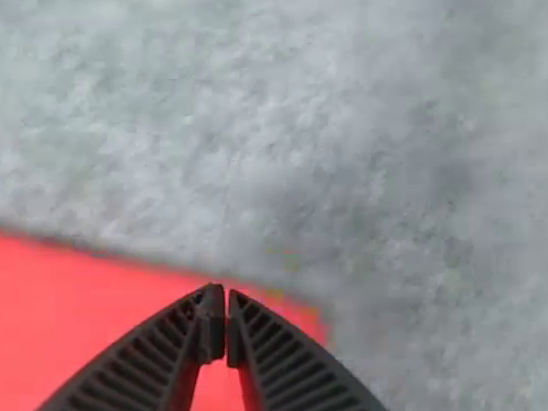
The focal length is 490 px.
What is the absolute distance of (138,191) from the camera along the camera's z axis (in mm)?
157

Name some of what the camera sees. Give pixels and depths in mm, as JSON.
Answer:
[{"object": "red shirt", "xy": [8, 330], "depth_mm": 150}]

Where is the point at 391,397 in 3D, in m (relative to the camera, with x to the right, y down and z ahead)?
(0.040, 0.066, 0.170)

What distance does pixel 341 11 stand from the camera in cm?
16.7

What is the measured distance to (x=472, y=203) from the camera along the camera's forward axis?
0.571ft

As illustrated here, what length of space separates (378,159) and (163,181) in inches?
2.83

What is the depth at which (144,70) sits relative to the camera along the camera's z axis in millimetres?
157

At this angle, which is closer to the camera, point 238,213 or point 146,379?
point 146,379

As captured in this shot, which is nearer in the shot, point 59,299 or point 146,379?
point 146,379

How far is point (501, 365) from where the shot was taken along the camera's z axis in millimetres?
177

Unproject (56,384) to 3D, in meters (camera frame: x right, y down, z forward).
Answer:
(-0.068, 0.056, 0.153)

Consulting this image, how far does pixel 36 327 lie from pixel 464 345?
14.2 cm

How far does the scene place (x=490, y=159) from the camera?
175 mm

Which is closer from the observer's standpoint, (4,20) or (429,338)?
(4,20)

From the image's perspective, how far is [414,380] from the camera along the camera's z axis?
17.1 centimetres

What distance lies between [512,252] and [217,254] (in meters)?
0.10

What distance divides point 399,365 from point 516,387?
0.149ft

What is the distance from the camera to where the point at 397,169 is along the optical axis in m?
0.17
